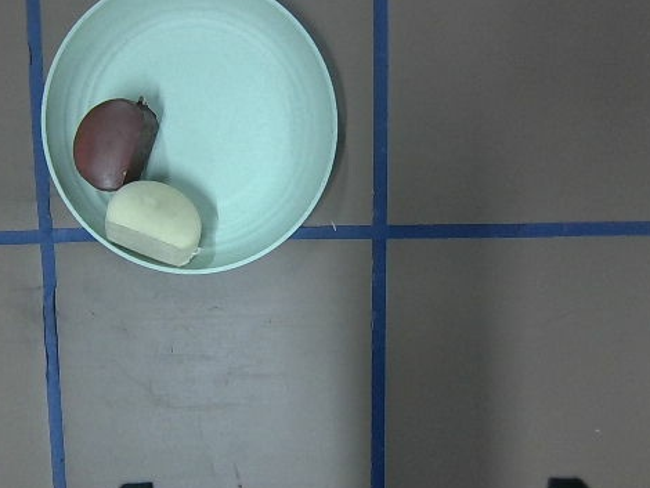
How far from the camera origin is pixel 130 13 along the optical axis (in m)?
0.428

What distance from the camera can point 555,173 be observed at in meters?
0.456

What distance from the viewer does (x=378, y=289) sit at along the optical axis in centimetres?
46.3

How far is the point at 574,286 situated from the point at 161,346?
30.2 cm

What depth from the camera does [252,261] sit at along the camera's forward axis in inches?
18.13

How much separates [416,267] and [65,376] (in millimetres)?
272

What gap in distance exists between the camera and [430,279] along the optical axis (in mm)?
462

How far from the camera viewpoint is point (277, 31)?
0.432 meters

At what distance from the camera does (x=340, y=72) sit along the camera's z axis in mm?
450

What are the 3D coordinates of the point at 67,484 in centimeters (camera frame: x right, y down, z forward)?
(-19.7, 18.4, 47.5)

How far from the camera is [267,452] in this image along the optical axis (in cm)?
47.3

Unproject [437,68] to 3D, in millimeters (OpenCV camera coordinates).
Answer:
(78, -121, 450)

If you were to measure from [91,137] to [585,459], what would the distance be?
1.365ft

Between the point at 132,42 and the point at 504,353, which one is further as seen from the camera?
the point at 504,353

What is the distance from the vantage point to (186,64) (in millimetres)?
445

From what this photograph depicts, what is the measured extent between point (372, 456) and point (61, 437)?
0.235 metres

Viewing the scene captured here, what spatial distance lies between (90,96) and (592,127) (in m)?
0.349

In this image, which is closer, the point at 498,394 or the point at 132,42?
the point at 132,42

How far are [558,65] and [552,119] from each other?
0.120 ft

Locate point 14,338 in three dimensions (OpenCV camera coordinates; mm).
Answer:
(-231, 70, 464)

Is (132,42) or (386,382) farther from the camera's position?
(386,382)
